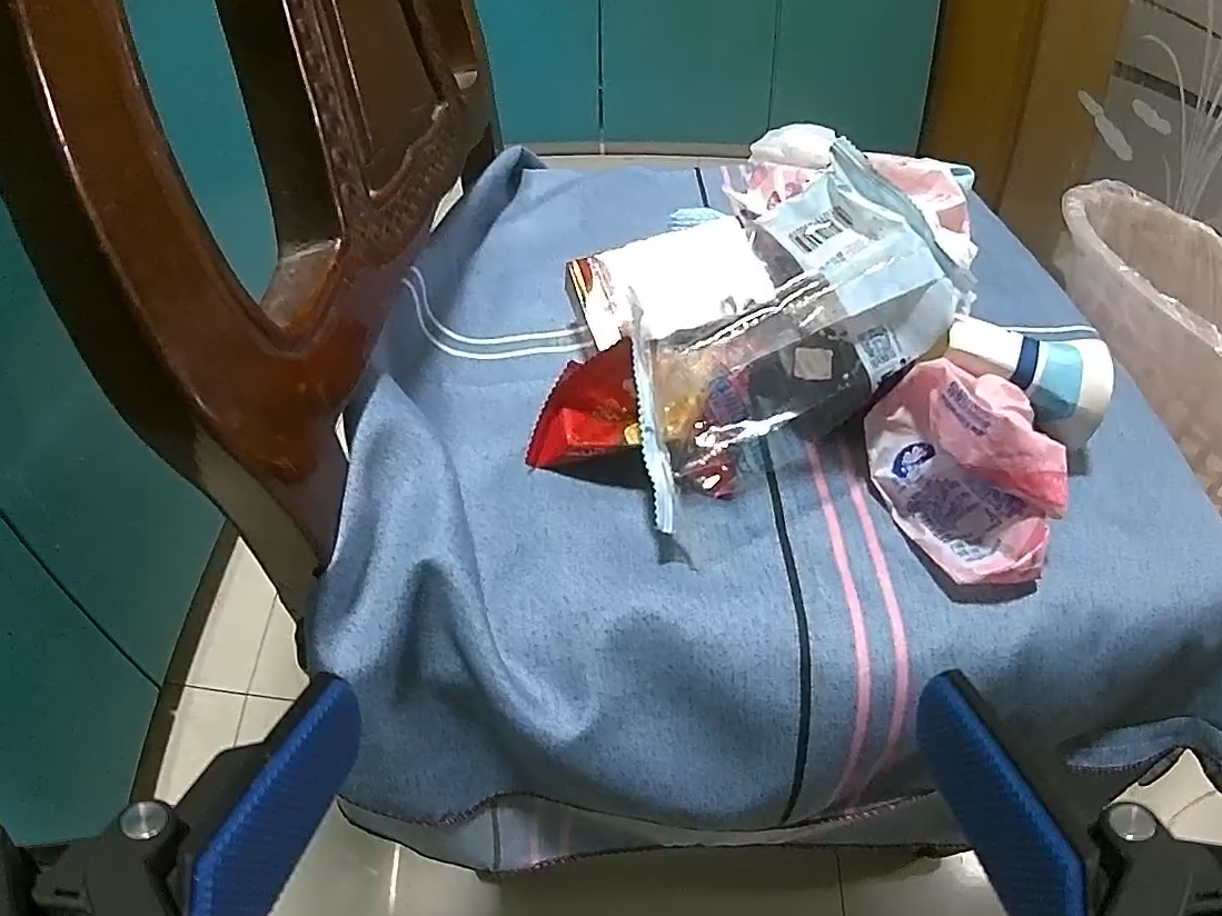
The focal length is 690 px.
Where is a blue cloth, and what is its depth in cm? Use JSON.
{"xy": [664, 640], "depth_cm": 21.9}
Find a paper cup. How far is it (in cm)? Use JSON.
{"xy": [1053, 362], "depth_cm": 23.8}
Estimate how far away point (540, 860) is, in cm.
27.8
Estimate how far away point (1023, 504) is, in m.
0.218
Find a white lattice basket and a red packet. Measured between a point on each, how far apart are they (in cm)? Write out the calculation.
White lattice basket: pixel (1209, 351), depth ~ 27.0 cm
Red packet: pixel (586, 429), depth ~ 26.0 cm
Gap across the image ~ 33.7 cm
Depth gap = 27.0 - 26.0 = 1.0 cm
Total distance = sqrt(gap across the image**2 + depth gap**2) = sqrt(33.7**2 + 1.0**2) = 33.7 cm
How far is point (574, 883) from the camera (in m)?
0.520
